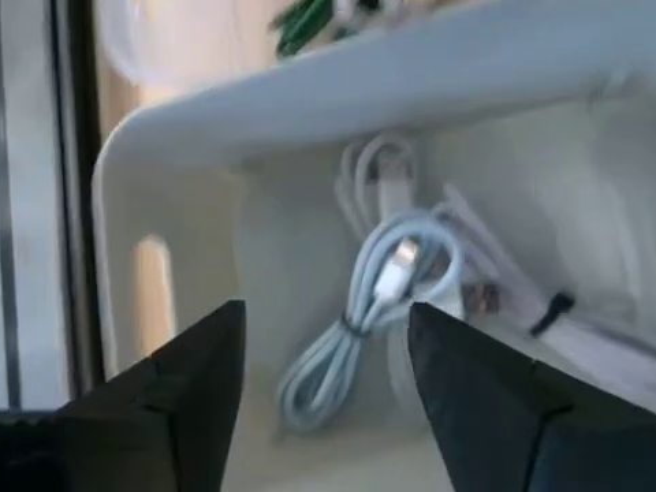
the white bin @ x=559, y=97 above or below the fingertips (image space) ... above
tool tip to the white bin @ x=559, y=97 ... 123 millimeters
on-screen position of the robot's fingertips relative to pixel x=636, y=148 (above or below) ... below
